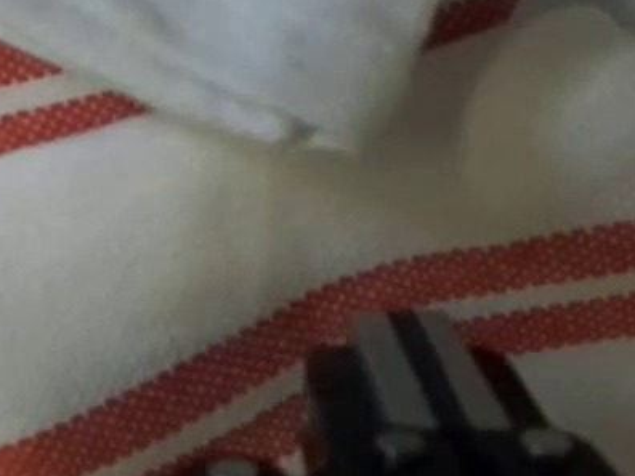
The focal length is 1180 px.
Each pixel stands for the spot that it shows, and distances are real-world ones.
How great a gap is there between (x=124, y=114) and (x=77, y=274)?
2.5 centimetres

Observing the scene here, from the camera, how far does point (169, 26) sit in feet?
0.55

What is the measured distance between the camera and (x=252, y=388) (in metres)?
0.18

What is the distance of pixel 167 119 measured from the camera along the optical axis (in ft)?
0.57

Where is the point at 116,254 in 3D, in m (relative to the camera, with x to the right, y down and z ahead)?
(-0.030, 0.002, 0.171)

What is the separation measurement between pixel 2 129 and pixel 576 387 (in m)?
0.10

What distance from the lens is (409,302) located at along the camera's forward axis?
0.583ft

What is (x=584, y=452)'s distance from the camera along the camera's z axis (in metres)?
0.13

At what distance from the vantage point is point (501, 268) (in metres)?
0.18

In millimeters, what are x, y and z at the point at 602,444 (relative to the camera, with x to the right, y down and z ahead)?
(42, 31, 181)

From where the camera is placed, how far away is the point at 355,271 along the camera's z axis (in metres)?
0.18

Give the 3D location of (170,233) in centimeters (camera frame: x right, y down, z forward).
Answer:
(-2.2, -0.1, 17.1)

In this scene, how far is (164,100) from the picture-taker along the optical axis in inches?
6.68

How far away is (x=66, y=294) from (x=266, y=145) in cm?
3.7

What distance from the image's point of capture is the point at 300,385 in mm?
179

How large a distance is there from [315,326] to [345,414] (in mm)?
34

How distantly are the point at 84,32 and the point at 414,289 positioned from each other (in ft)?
0.20

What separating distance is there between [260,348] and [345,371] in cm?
2.2
